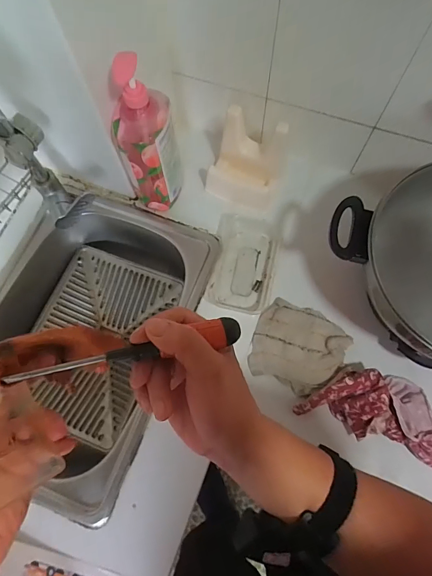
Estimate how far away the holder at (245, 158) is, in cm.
67.4
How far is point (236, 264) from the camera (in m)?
0.665
